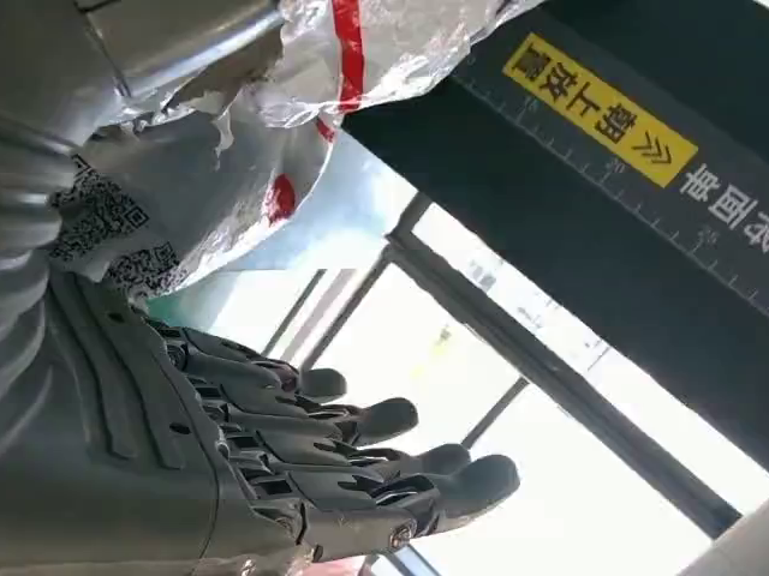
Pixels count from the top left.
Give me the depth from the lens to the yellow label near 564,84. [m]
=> 0.204 m
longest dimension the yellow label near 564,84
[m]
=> 0.079 m
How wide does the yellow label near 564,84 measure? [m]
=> 0.019 m
